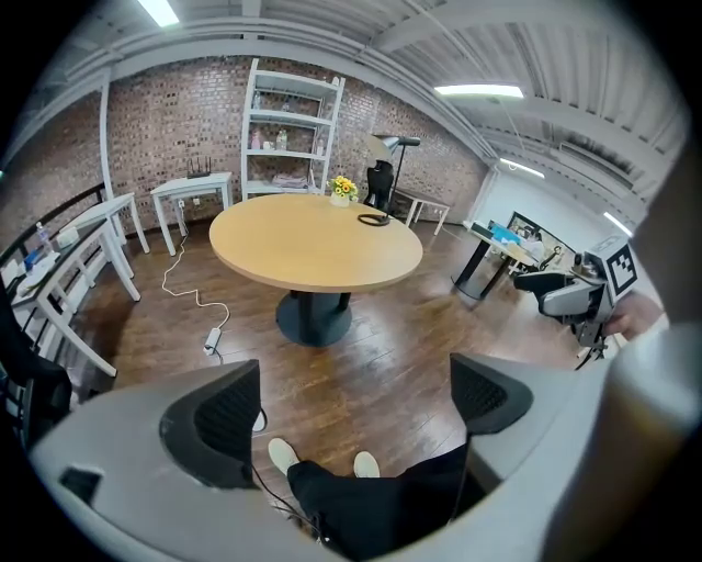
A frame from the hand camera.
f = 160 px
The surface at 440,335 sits 153 cm from the camera.
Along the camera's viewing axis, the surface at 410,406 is 96 cm out.
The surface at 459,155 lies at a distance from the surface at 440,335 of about 564 cm.
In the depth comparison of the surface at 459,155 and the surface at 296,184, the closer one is the surface at 296,184.
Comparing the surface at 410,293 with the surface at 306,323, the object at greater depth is the surface at 410,293.
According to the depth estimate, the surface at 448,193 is 484 cm from the camera.
